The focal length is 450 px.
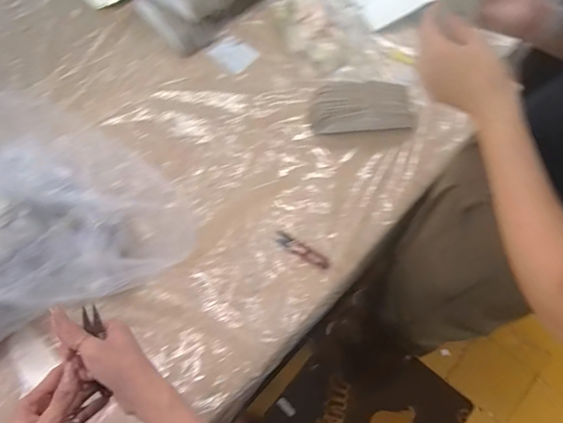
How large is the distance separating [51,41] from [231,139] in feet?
1.432

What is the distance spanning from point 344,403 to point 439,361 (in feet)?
2.030

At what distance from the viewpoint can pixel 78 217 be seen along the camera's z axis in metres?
0.642

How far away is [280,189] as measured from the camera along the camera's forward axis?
0.774m

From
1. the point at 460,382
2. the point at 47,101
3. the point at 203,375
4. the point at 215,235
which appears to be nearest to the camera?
the point at 47,101

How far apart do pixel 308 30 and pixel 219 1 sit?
7.22 inches

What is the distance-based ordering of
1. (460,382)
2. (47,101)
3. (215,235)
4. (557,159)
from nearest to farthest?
(557,159)
(47,101)
(215,235)
(460,382)

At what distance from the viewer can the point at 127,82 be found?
33.87 inches

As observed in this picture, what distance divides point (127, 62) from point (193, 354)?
578 mm

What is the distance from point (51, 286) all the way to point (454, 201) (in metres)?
0.542

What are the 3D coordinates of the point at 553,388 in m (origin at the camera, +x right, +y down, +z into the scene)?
(0.800, 0.520, 1.324)

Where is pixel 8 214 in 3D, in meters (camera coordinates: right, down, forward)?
(-0.379, 0.004, 0.621)

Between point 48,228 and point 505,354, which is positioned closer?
point 48,228

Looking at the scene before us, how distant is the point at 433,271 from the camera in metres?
0.661

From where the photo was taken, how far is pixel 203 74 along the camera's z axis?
88.1 cm

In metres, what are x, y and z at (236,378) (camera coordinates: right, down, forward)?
(-0.065, 0.239, 0.643)

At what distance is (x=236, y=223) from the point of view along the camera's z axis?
74.5cm

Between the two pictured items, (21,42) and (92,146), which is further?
(21,42)

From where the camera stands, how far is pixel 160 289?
2.239ft

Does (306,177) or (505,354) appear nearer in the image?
(306,177)

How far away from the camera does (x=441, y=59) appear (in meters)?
0.456

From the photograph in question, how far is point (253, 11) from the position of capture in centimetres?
95.7

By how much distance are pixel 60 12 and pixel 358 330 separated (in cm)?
89.5
